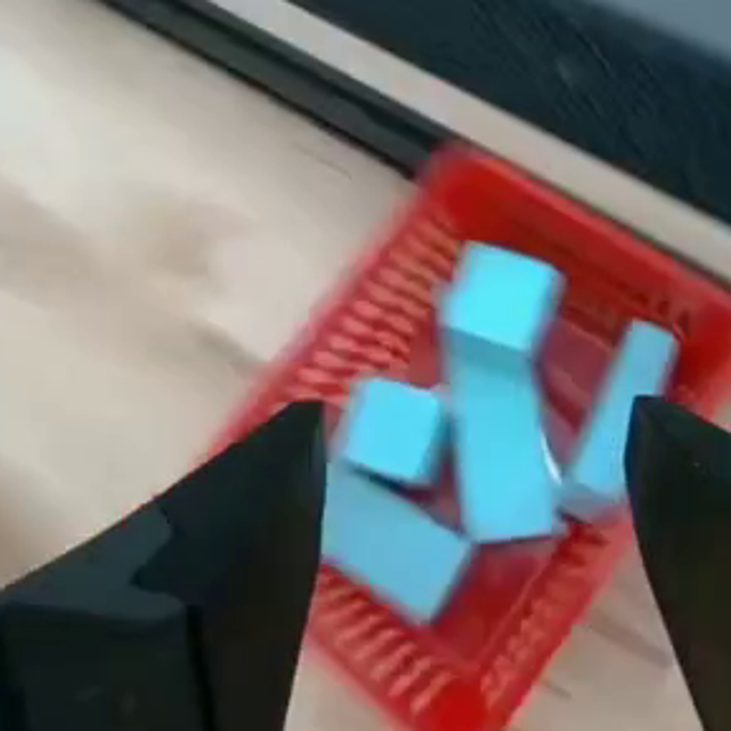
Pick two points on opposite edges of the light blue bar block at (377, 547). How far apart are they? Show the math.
Actual size ≈ 2.9 cm
Edge pixels: (356, 580), (408, 502)
Size in pixels = √((408 − 356)² + (580 − 502)²) = 94 px
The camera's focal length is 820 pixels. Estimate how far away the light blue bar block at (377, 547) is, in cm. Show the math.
Depth = focal length × actual size / size in pixels = 820 × 2.9 / 94 = 25.3 cm
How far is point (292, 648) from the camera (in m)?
0.088
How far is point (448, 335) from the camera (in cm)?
25.5
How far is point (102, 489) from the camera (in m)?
0.297
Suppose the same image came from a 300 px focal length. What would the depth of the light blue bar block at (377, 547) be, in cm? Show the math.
Depth = focal length × actual size / size in pixels = 300 × 2.9 / 94 = 9.3 cm
